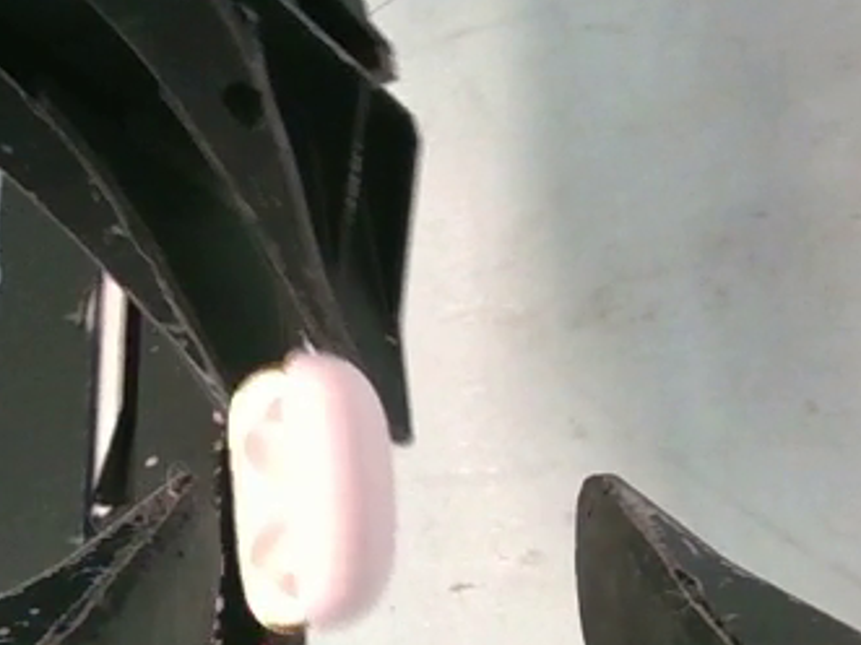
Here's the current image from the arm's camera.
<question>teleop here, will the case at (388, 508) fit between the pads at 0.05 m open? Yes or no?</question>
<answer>Yes</answer>
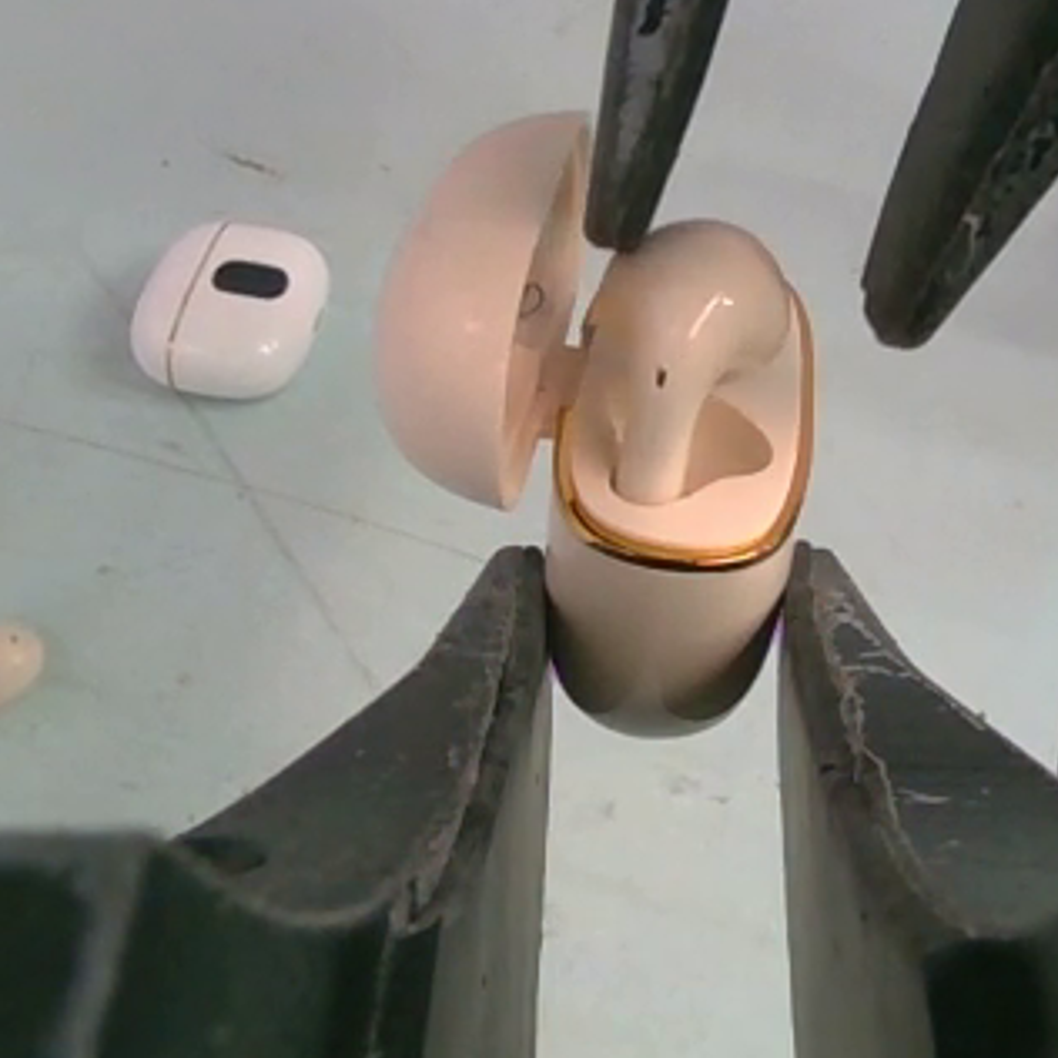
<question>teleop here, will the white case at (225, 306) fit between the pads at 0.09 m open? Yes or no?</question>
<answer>Yes</answer>
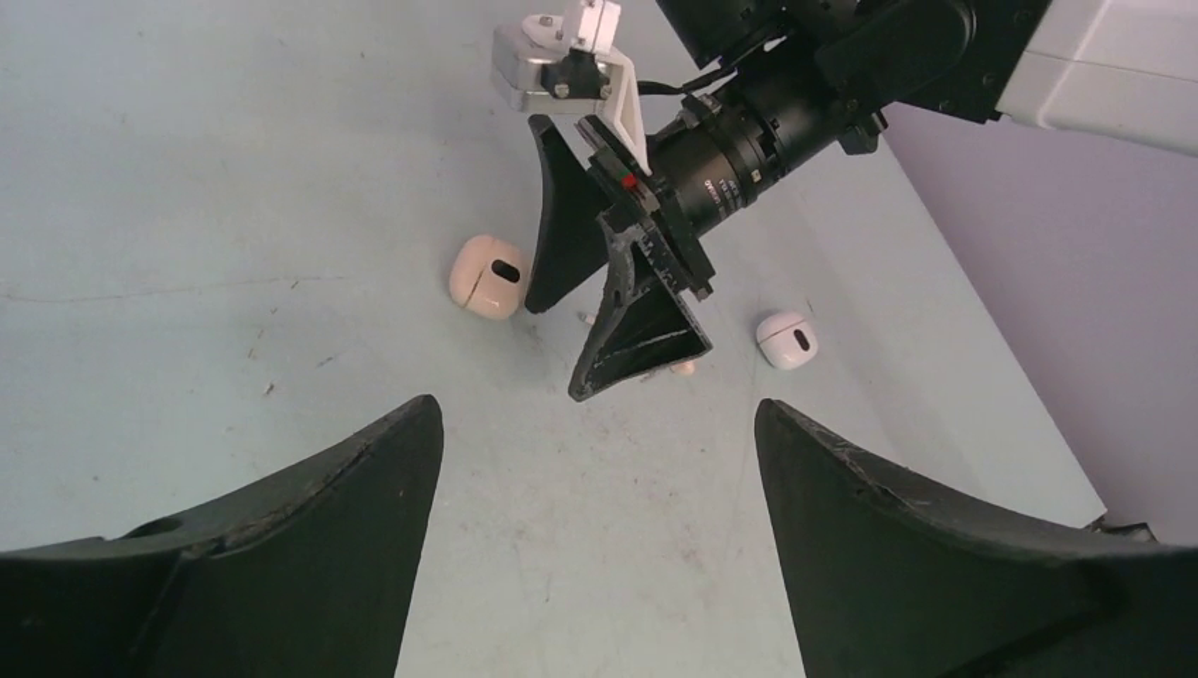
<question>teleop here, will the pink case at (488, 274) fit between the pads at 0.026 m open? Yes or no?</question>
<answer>No</answer>
